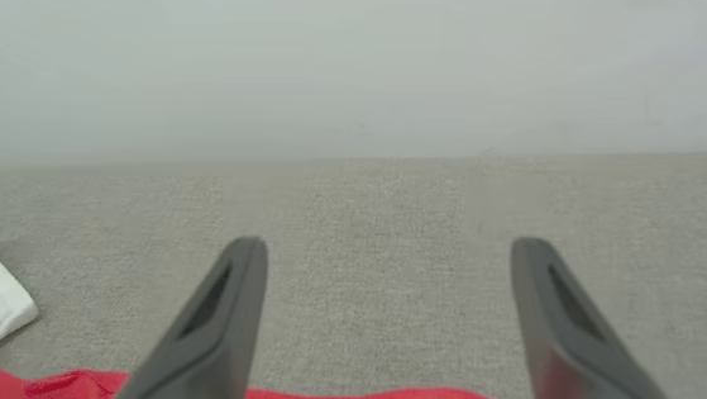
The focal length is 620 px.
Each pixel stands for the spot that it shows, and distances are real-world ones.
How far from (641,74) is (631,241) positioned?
273 millimetres

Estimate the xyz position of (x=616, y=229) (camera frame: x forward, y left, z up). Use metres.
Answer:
(0.359, -0.156, -0.018)

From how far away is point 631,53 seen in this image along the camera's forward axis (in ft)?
1.805

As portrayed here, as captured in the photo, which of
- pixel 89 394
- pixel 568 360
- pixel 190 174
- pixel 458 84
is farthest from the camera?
pixel 458 84

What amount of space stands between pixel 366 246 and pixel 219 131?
34.9 centimetres

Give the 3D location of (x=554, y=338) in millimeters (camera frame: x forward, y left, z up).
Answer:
(82, -27, -19)

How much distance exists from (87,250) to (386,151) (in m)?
0.330

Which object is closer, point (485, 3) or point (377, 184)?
point (377, 184)

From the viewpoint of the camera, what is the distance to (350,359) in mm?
298

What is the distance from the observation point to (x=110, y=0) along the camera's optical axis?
1.998ft

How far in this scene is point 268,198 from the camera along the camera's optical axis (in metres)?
0.439

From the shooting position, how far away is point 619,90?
0.571m

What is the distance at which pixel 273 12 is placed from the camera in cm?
58.7

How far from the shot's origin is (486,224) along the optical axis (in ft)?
1.241

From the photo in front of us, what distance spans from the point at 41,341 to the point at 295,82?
36.3 cm

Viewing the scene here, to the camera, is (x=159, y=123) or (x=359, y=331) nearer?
(x=359, y=331)

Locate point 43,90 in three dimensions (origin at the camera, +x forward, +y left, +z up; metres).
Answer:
(0.683, 0.334, 0.117)

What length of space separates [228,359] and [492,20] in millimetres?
526

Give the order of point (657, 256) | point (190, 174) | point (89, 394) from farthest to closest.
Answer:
point (190, 174) > point (657, 256) > point (89, 394)

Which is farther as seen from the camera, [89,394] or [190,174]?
[190,174]

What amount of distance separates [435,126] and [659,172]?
25.2 cm

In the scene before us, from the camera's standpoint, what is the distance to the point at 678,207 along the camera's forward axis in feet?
1.222

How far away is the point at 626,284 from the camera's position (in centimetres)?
31.7
